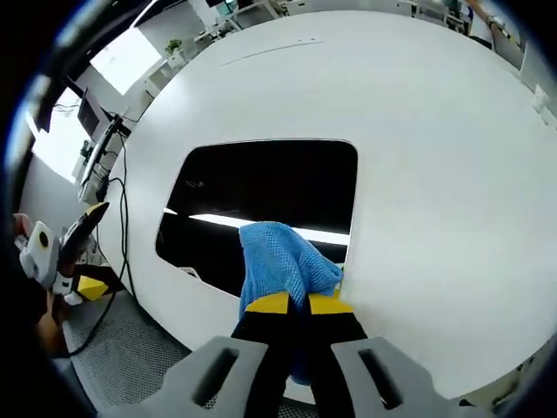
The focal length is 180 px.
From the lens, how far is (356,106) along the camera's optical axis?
0.179 metres

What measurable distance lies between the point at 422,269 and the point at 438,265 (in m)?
0.016

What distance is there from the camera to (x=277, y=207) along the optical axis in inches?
6.25

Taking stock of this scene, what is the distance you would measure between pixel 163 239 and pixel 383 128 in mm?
291

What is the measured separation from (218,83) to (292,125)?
0.286 metres

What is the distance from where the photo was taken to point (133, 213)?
253 mm

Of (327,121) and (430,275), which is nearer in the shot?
(430,275)

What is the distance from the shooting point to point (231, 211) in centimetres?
17.3

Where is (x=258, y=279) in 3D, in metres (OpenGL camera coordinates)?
(-0.020, -0.045, -0.117)

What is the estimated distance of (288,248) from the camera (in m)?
0.118

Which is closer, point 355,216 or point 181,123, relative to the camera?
point 355,216

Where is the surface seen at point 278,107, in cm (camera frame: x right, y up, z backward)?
(-1.3, 13.8, -21.4)

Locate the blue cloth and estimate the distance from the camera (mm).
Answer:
[283,257], 114 mm

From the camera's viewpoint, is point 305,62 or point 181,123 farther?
point 181,123

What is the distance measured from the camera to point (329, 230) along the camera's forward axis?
0.455ft

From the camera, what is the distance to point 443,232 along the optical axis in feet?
0.373

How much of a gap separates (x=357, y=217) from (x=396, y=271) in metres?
0.054

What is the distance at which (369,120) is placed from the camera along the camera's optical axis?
0.168 meters
